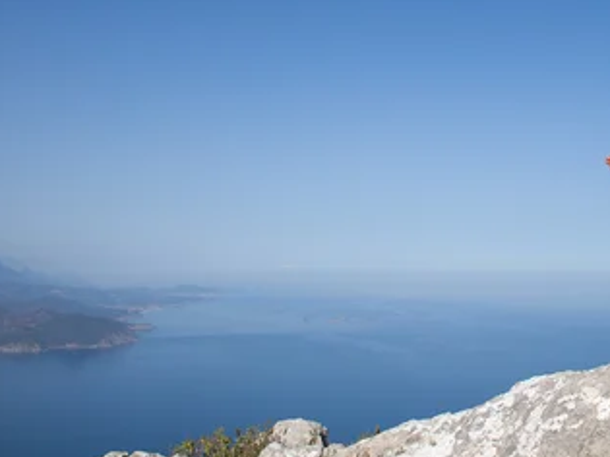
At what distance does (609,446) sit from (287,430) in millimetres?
4474

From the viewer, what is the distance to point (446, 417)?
8265 millimetres

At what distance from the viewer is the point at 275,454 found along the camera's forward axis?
24.2 ft

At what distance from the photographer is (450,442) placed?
290 inches

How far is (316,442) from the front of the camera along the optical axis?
9187 mm

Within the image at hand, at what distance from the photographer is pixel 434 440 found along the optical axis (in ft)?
25.1

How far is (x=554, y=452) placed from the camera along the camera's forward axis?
6460 mm

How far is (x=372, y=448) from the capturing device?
815 cm

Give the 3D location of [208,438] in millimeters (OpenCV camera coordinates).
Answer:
(-1188, 2707, 8968)

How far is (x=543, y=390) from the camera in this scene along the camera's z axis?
734 cm

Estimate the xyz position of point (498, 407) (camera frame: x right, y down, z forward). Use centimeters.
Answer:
(231, 212, 751)

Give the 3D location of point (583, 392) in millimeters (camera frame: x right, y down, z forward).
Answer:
(3073, 1811, 6816)

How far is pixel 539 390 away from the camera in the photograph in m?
7.40
